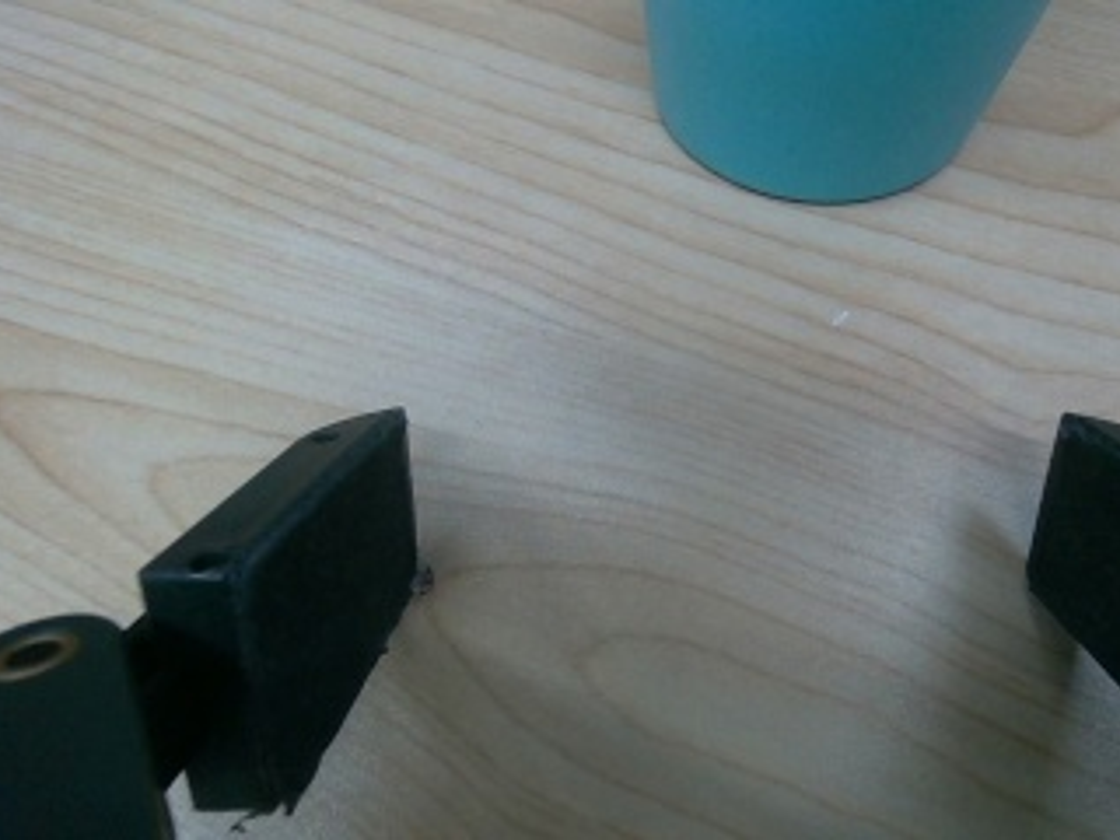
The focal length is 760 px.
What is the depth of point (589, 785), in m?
0.089
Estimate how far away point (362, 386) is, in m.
0.114
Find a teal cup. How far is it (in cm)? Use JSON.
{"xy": [834, 89], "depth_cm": 10.6}
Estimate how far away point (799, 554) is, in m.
0.101
